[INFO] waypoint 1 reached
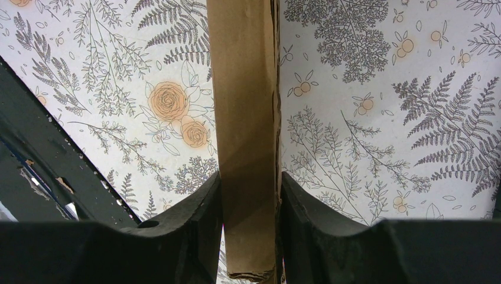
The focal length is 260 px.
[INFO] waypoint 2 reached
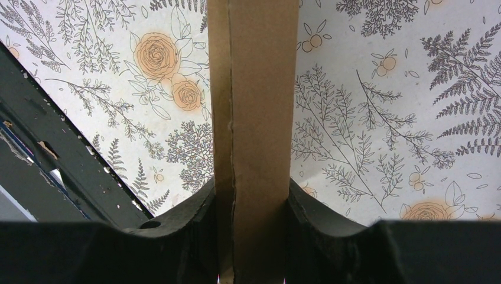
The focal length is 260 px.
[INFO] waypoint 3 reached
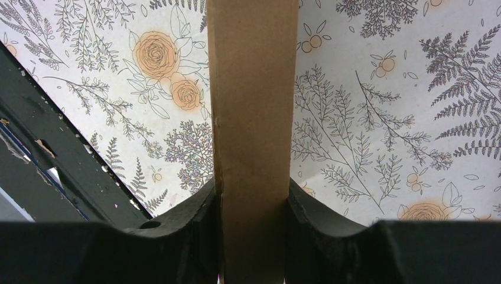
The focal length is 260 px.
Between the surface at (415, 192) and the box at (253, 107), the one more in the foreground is the box at (253, 107).
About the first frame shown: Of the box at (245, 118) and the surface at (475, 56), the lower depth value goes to the box at (245, 118).
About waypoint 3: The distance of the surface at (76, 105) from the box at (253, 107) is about 0.230 metres.
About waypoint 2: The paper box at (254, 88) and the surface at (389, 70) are 0.166 metres apart.
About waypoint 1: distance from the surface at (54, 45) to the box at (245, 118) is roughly 0.251 metres
